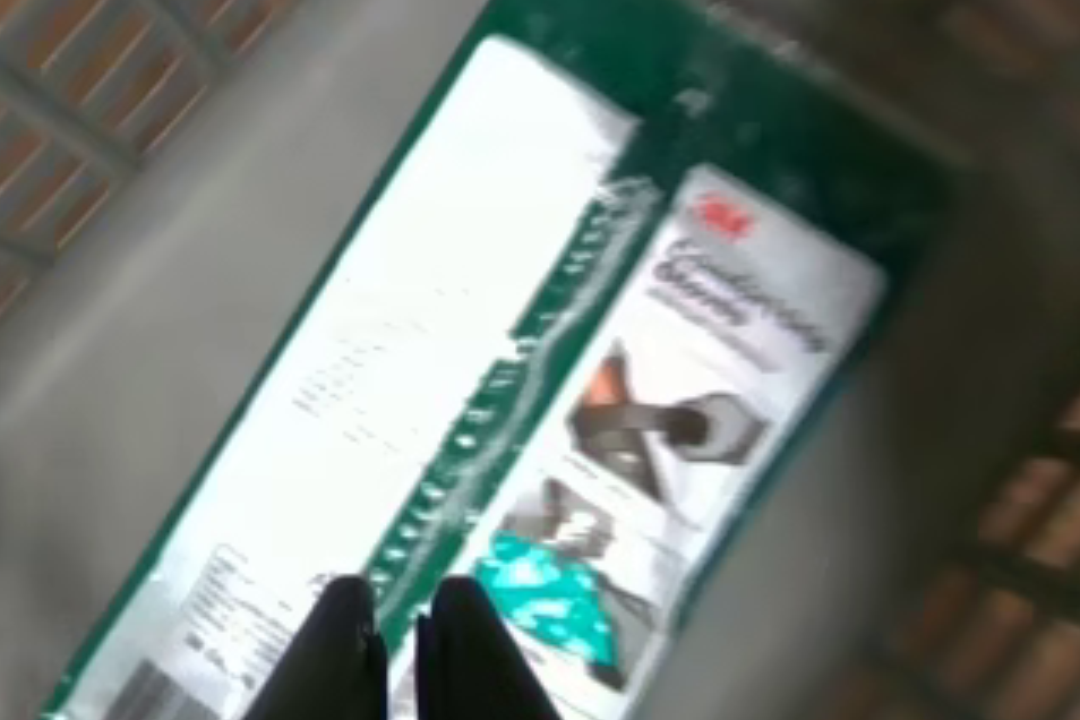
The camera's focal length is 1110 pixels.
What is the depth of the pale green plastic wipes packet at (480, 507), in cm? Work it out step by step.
Actual span ≈ 13.3 cm
Edge pixels: (261, 369), (678, 631)
Span in pixels = √((678 - 261)² + (631 - 369)²) = 492 px
Distance = focal length × actual span / span in pixels = 1110 × 13.3 / 492 = 30.0 cm
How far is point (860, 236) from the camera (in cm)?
30.5
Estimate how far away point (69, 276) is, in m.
0.311
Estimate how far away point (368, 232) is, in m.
0.306
